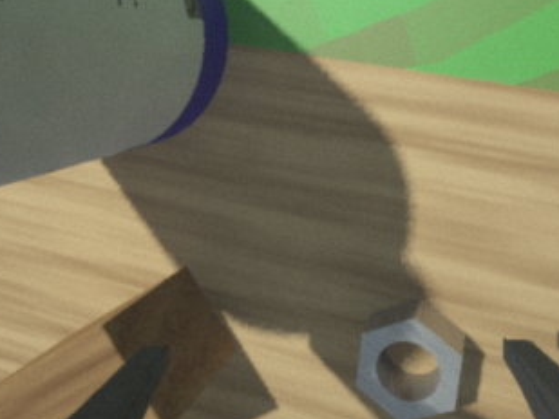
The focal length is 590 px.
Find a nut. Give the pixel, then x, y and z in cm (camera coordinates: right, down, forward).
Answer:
[402,383], at (3.4, 4.7, 16.5)

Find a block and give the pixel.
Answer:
(94, 358)

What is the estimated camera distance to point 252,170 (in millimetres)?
171

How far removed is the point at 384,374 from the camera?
0.164 metres

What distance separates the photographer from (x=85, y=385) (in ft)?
0.511

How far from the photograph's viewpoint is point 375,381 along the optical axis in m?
0.160

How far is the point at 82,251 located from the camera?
200 millimetres
